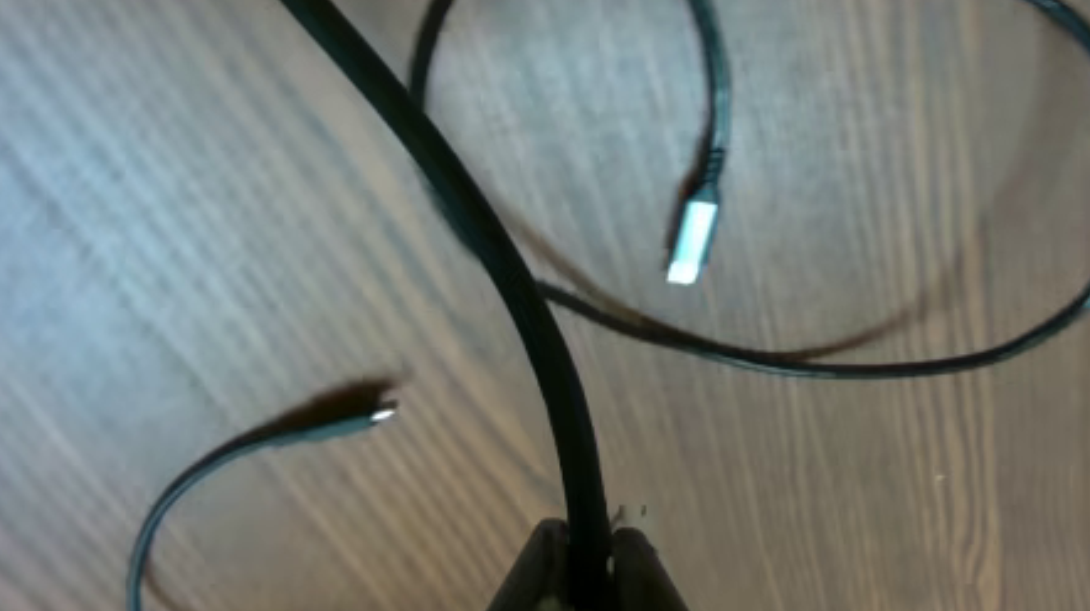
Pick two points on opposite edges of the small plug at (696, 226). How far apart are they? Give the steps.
Physical size ≈ 3.1 cm
Endpoints: (682, 283), (707, 185)
Size in the image = sqrt((707 - 682)^2 + (283 - 185)^2) = 101 px
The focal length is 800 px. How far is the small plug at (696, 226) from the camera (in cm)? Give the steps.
Distance = focal length * physical size / size in the image = 800 * 3.1 / 101 = 24.6 cm
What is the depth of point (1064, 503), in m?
0.337
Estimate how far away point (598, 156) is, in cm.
22.4
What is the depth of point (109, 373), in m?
0.233
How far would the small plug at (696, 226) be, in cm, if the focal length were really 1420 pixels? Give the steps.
Distance = focal length * physical size / size in the image = 1420 * 3.1 / 101 = 43.6 cm
